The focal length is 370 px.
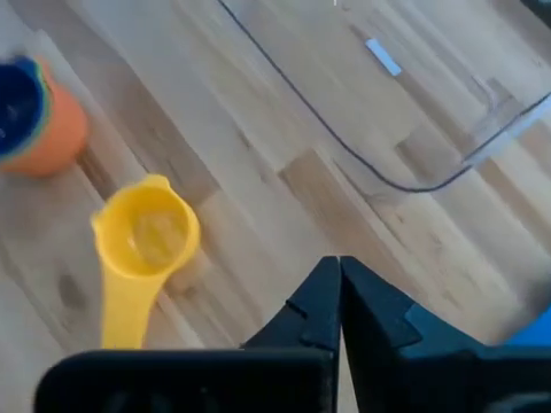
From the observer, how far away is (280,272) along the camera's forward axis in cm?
30.6

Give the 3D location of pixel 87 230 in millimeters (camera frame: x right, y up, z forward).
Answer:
(-160, -20, 331)

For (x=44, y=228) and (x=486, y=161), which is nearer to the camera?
(x=486, y=161)

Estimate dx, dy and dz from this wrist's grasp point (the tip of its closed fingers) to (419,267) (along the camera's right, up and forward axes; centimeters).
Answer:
(9.8, -3.1, 18.6)

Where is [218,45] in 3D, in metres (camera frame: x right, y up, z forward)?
(-0.051, 0.148, 0.346)

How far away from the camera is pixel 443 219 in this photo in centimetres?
29.8

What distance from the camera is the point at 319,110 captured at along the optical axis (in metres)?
0.325

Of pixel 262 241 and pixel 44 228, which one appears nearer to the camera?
pixel 262 241

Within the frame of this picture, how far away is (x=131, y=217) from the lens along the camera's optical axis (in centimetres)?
31.1

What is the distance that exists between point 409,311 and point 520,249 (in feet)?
0.920

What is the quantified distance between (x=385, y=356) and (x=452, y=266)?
0.261m

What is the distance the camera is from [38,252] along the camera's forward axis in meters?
0.332

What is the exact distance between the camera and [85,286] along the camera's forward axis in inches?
12.71

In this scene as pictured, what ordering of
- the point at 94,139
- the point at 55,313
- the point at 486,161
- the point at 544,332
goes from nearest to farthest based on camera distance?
the point at 544,332
the point at 486,161
the point at 55,313
the point at 94,139

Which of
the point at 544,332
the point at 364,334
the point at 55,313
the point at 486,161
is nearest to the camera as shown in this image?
the point at 364,334

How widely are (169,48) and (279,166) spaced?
15.4cm

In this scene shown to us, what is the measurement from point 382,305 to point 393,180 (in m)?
0.253

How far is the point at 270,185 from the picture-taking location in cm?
31.9

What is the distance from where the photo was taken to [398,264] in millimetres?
297

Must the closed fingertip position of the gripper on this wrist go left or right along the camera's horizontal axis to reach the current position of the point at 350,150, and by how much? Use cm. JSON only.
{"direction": "right", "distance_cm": 4.6}

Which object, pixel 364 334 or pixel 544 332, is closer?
pixel 364 334

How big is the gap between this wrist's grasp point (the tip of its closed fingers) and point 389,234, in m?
0.208

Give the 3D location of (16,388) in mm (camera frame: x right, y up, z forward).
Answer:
(-208, -147, 315)

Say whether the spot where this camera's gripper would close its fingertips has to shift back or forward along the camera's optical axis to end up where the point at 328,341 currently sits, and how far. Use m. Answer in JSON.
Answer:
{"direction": "back", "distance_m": 0.048}

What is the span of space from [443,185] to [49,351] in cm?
35.4

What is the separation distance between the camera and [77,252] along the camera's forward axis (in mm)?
328

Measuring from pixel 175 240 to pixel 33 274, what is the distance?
126 mm
